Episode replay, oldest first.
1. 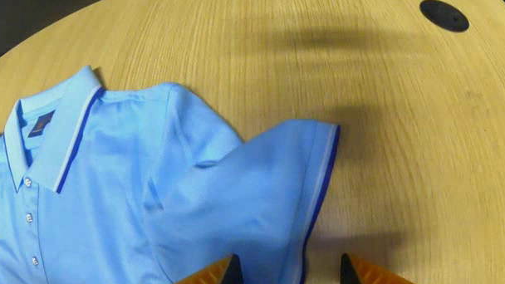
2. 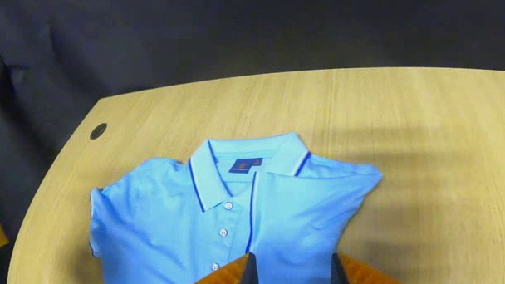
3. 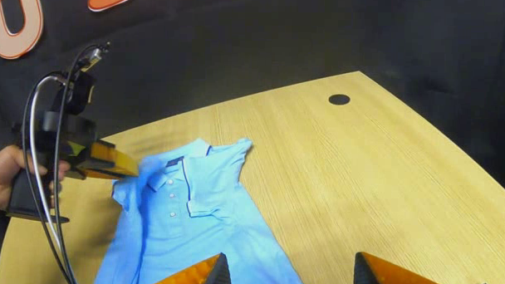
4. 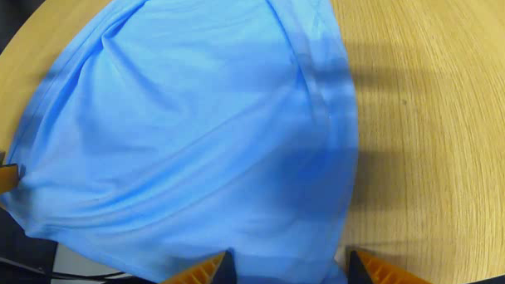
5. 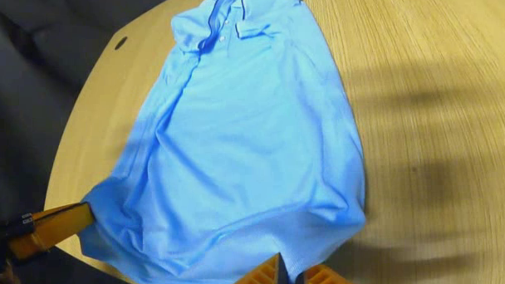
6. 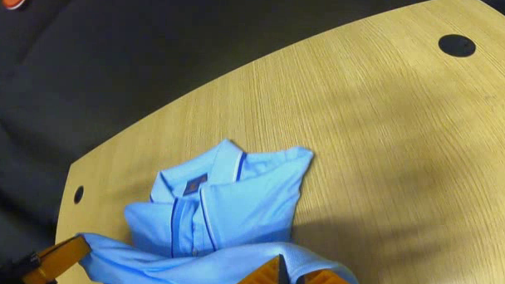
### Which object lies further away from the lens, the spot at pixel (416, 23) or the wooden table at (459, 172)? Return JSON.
{"answer": "spot at pixel (416, 23)"}

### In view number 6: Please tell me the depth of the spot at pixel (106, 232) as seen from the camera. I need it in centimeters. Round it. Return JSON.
{"answer_cm": 39}

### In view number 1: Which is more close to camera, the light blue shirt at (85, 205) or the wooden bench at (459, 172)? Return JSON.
{"answer": "wooden bench"}

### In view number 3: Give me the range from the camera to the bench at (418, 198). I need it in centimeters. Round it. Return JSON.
{"answer_cm": 33}

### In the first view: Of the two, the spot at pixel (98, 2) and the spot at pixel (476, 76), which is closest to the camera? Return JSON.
{"answer": "spot at pixel (476, 76)"}

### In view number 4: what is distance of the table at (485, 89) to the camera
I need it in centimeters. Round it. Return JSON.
{"answer_cm": 14}

